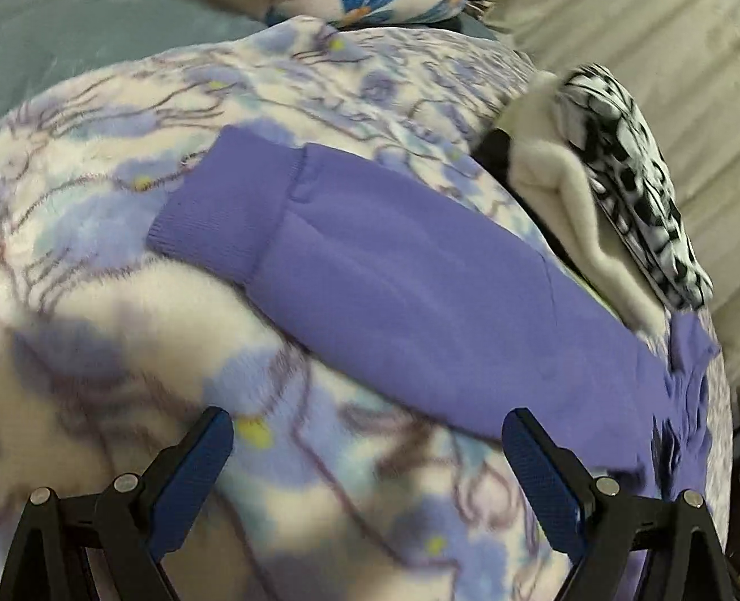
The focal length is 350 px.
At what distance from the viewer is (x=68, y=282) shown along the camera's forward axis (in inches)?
3.65

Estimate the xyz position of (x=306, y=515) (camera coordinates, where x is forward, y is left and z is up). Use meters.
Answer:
(0.099, 0.021, -0.072)

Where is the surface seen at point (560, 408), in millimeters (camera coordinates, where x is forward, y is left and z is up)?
(183, -116, -64)

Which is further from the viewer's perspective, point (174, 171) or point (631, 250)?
point (631, 250)

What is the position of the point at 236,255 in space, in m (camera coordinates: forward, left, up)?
(0.128, 0.052, 0.018)

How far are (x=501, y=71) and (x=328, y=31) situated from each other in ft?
1.446

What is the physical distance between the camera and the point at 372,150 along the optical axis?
0.221 metres

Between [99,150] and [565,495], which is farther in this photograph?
[99,150]

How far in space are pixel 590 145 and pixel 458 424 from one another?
0.834ft

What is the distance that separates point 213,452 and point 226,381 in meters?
0.029

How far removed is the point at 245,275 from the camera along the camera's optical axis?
128 mm

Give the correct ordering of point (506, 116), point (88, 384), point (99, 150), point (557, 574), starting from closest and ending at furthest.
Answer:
point (88, 384), point (99, 150), point (557, 574), point (506, 116)

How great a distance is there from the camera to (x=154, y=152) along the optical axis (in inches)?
5.35

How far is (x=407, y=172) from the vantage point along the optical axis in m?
0.227

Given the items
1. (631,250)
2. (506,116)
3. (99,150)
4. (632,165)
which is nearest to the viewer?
(99,150)

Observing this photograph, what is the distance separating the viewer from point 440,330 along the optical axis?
0.156 metres

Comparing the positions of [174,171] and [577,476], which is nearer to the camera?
[577,476]

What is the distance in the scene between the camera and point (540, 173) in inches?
10.28

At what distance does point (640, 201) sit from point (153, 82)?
0.381 m

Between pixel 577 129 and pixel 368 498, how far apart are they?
30.2 centimetres

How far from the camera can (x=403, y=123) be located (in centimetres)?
26.8

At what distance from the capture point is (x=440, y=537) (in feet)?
0.394

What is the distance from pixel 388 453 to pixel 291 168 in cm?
13.7
